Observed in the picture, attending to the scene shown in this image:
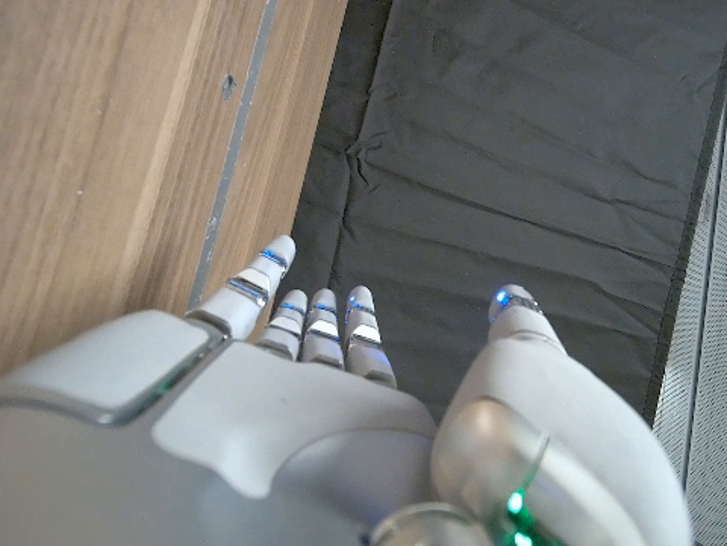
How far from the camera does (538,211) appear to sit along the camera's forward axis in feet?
2.24

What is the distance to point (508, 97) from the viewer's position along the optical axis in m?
0.68

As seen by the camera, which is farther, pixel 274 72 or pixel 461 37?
pixel 461 37

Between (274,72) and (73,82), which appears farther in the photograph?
(274,72)

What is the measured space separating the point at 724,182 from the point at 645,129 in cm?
101.4

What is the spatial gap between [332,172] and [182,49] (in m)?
0.45

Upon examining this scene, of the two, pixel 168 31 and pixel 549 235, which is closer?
pixel 168 31

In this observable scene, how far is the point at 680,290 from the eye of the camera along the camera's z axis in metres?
0.70

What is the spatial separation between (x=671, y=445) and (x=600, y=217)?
121.0cm

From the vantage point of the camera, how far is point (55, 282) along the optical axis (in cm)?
13.6

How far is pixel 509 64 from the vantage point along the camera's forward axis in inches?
26.89

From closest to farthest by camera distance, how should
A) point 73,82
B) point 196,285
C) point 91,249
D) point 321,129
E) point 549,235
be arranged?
point 73,82 < point 91,249 < point 196,285 < point 321,129 < point 549,235

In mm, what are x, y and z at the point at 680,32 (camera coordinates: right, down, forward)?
(703, -490, 697)

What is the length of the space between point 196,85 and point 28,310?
130mm

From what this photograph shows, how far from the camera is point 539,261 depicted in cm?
67.8

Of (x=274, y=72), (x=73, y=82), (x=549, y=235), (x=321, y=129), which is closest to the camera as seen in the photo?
(x=73, y=82)

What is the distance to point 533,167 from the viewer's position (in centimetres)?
68.6

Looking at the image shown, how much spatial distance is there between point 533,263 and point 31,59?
2.392 ft

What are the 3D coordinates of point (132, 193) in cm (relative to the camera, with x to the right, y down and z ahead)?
(-10.6, -3.4, 16.6)

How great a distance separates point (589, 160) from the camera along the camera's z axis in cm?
69.6

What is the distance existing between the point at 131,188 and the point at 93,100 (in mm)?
38

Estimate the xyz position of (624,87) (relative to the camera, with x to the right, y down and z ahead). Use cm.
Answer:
(57.4, -37.5, 69.8)

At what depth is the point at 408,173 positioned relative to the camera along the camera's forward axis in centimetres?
64.9
